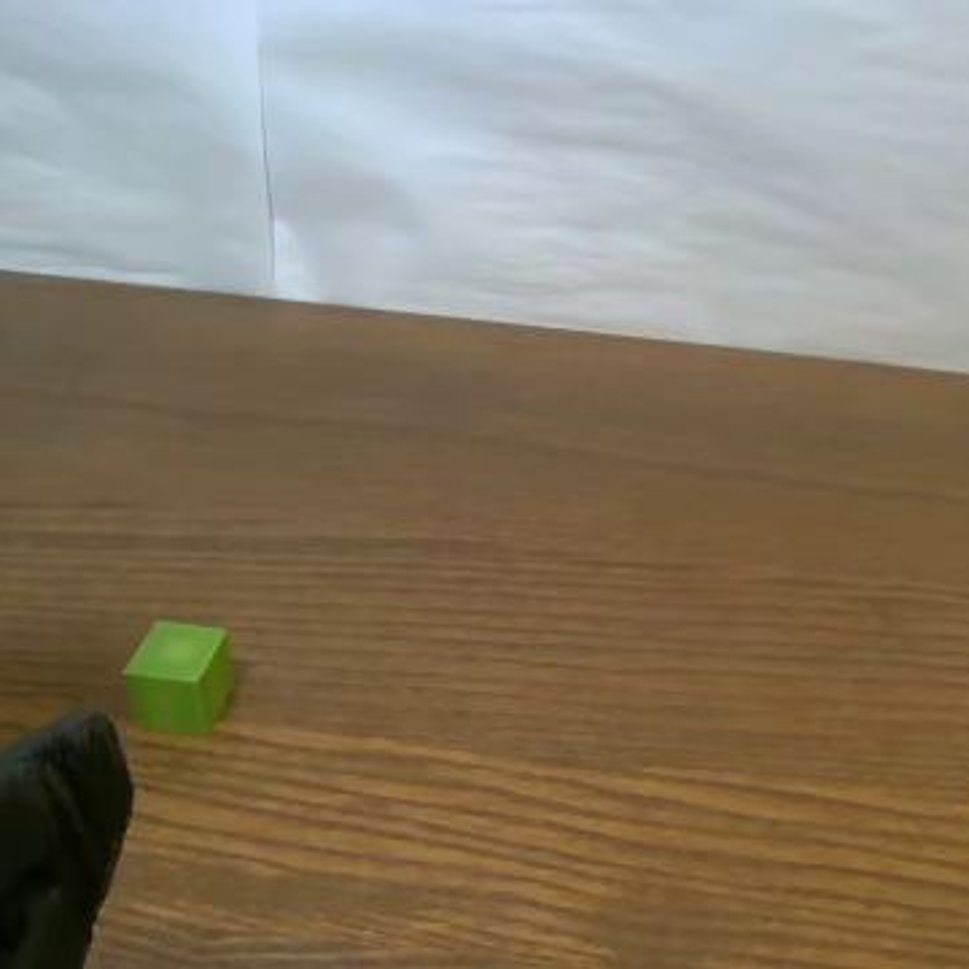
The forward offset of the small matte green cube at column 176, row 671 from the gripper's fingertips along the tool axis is 5.4 inches.
